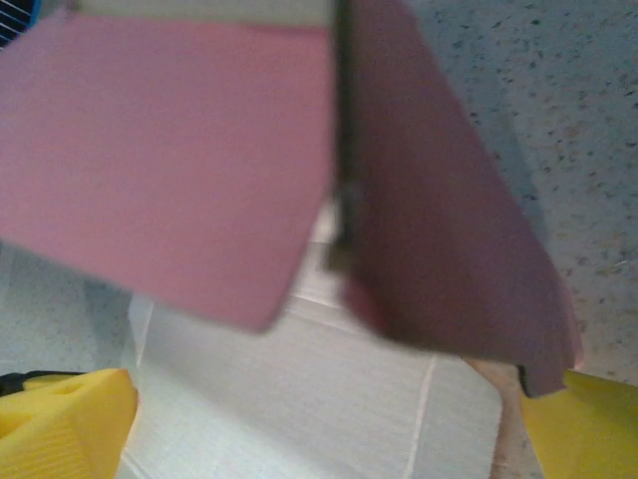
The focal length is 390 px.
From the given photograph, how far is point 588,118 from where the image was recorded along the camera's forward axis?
12.4 cm

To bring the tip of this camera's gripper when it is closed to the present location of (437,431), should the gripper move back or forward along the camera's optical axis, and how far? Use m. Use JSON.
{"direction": "forward", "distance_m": 0.043}

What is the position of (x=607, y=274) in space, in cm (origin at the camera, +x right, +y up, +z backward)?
(8.5, -0.9, -11.4)

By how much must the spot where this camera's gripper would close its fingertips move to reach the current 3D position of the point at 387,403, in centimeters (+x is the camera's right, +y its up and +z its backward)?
(2.4, -2.6, -5.5)

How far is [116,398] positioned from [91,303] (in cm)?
26.4

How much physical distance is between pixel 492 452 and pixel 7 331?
1.621 ft

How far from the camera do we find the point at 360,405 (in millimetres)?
155

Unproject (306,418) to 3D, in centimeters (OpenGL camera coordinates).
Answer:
(-0.6, -7.6, -16.9)

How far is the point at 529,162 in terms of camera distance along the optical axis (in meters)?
0.133

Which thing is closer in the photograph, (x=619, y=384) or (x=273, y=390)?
(x=619, y=384)

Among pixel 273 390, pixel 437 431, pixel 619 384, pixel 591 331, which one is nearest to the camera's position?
pixel 619 384

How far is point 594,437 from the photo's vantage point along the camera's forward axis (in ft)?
0.228

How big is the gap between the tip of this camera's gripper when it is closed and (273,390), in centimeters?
9.9

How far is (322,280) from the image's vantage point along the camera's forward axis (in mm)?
177

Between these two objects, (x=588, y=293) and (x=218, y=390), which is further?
(x=218, y=390)

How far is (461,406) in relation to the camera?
13.2 cm

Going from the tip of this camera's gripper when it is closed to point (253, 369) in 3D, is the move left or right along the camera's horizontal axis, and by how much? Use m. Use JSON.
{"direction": "left", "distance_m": 0.034}

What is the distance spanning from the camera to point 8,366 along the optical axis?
400 mm

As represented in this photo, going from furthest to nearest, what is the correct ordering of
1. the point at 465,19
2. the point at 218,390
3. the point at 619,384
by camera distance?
1. the point at 218,390
2. the point at 465,19
3. the point at 619,384

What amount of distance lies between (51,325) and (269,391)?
0.913 ft

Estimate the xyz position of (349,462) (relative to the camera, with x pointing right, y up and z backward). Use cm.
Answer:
(1.1, -8.7, -15.3)

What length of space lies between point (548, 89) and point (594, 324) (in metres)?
0.079

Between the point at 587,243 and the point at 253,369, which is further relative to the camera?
the point at 253,369

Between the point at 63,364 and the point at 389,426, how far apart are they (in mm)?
301

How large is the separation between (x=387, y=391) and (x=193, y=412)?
0.121 metres

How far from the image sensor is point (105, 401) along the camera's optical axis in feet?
0.271

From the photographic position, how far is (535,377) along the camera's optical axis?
0.088m
